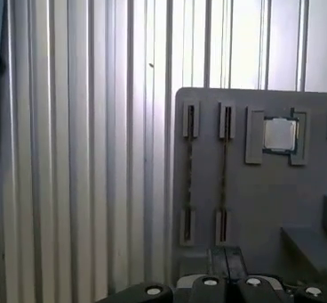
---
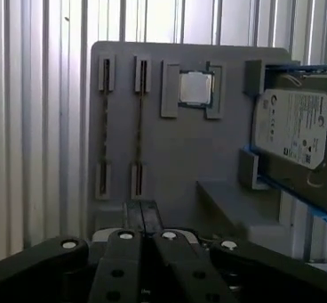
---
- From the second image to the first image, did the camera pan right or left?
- left
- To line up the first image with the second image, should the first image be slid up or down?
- up
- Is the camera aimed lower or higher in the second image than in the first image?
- lower
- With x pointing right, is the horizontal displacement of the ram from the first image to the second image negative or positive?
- negative
